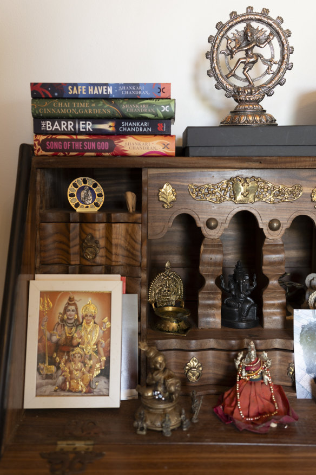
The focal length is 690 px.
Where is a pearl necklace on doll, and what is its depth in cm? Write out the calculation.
Location: (248, 378)
Endpoints: (250, 364), (259, 418)
Size in pixels = sqrt((259 - 250)**2 + (418 - 364)**2) = 55 px
Actual size ~ 8.6 cm
Distance from the camera = focal length * actual size / size in pixels = 690 * 8.6 / 55 = 107.9 cm
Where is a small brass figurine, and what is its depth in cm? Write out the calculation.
Location: (249, 63)
Endpoints: (246, 124), (251, 6)
Size in pixels = sqrt((251 - 246)**2 + (124 - 6)**2) = 118 px
Actual size ~ 20.1 cm
Distance from the camera = focal length * actual size / size in pixels = 690 * 20.1 / 118 = 117.5 cm
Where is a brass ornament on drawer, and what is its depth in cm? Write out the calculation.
Location: (245, 191)
Endpoints: (189, 190), (302, 191)
Size in pixels = sqrt((302 - 189)**2 + (191 - 190)**2) = 113 px
Actual size ~ 18.6 cm
Distance from the camera = focal length * actual size / size in pixels = 690 * 18.6 / 113 = 113.6 cm
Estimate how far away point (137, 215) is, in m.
1.115
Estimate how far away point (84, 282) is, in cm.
110.6
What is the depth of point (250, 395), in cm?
106.2
